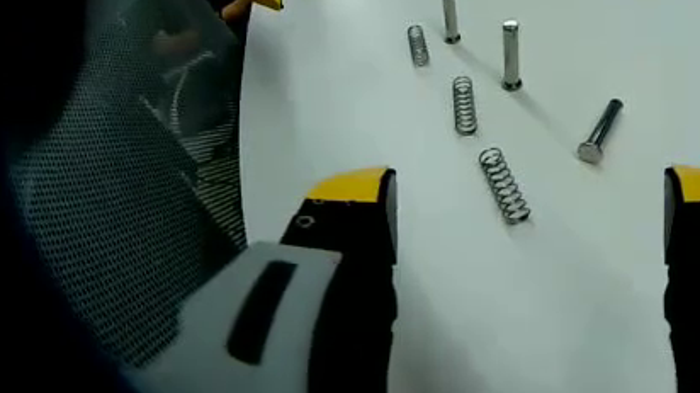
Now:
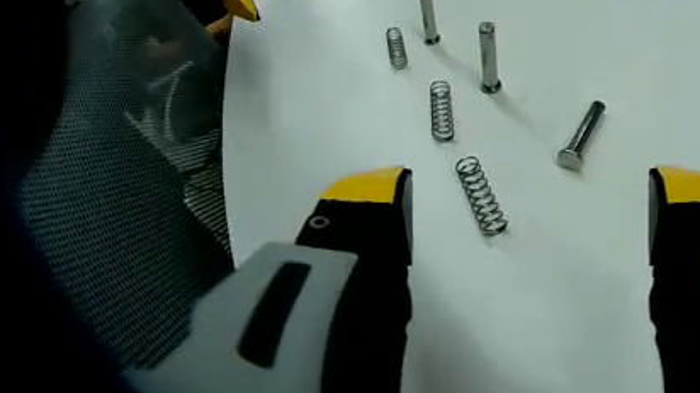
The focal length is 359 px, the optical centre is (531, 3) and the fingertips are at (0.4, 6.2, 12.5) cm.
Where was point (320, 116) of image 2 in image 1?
[339, 110]
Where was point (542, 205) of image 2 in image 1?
[562, 197]
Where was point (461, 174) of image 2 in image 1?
[484, 165]
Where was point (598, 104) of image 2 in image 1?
[616, 102]
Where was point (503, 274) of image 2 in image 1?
[525, 264]
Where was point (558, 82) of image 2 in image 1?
[577, 80]
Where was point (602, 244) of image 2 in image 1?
[618, 237]
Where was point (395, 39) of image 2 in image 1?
[416, 37]
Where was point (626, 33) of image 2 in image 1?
[640, 36]
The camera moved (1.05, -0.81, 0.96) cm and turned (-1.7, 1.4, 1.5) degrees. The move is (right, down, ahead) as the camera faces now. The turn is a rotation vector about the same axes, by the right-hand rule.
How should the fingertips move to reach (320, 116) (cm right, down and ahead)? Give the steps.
In image 1: (339, 110)
Lens distortion: too large to triangulate
Estimated depth ~ 24.0 cm
Right of the camera ~ -16.8 cm
Down from the camera ~ 9.0 cm
Offset = (right, down, depth) - fingertips = (-16.8, 9.0, 24.0) - (0.4, 6.2, 12.5) = (-17.2, 2.8, 11.5) cm
Would the fingertips close on that exact spot? no
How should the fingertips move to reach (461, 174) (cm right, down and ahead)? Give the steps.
In image 1: (484, 165)
Lens distortion: too large to triangulate
Estimated depth ~ 19.8 cm
Right of the camera ~ -4.3 cm
Down from the camera ~ 10.4 cm
Offset = (right, down, depth) - fingertips = (-4.3, 10.4, 19.8) - (0.4, 6.2, 12.5) = (-4.7, 4.2, 7.3) cm
Would the fingertips close on that exact spot? no
